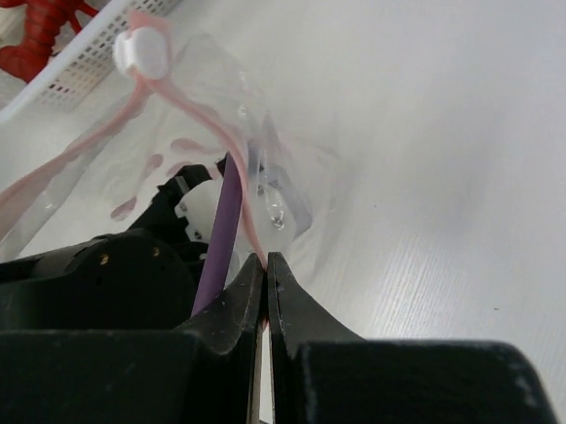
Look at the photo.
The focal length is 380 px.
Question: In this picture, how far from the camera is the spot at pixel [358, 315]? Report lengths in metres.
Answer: ~0.395 metres

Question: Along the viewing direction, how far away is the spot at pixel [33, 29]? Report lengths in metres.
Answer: ~0.392 metres

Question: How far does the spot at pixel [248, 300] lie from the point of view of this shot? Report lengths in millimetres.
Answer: ~94 millimetres

